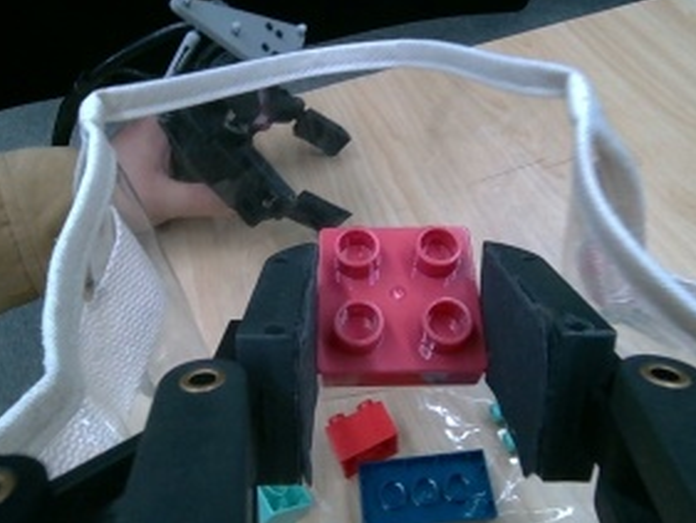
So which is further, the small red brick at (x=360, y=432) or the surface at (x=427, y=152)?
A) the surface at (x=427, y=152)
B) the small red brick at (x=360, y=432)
A) the surface at (x=427, y=152)

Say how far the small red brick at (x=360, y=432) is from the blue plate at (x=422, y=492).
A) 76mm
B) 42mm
B) 42mm

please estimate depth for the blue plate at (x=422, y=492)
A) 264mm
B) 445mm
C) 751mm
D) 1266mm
A) 264mm

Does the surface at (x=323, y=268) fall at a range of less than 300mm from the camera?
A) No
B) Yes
B) Yes

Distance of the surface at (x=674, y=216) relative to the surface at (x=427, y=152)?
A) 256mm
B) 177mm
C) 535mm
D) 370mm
B) 177mm

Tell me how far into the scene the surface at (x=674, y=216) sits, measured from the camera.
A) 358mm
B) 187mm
A) 358mm

